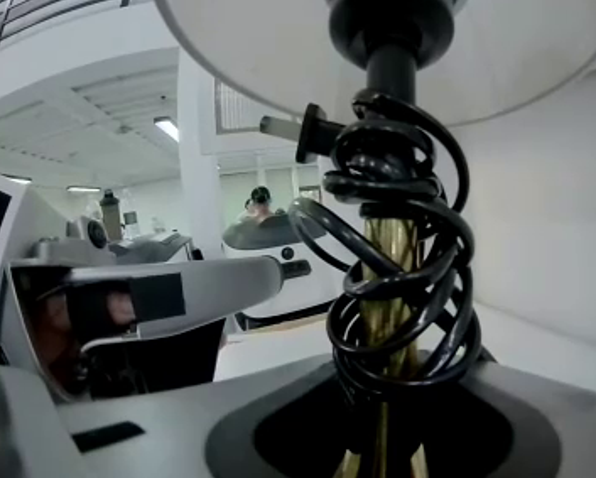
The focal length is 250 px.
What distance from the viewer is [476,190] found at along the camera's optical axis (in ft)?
1.420

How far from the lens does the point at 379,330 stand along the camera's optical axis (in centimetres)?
7.8

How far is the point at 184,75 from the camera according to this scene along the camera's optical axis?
1637 mm

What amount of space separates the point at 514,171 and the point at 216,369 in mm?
780

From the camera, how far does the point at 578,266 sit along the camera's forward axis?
0.230m

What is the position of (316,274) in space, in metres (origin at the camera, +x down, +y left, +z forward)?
(0.156, -0.077, 1.131)

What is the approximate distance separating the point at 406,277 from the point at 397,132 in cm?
4.6

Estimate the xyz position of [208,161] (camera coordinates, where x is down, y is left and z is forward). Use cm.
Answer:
(-51.1, 62.0, 175.2)

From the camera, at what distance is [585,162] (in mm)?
198

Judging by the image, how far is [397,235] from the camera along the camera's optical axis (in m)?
0.077

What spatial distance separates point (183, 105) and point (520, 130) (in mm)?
1939

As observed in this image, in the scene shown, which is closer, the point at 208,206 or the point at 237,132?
the point at 237,132

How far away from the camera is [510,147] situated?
328 mm

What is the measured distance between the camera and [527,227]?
32.1 cm

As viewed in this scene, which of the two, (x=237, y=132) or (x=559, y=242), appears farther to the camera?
(x=237, y=132)

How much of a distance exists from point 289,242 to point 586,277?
0.992 meters

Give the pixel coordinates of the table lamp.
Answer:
(380,299)

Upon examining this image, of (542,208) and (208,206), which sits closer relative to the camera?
(542,208)
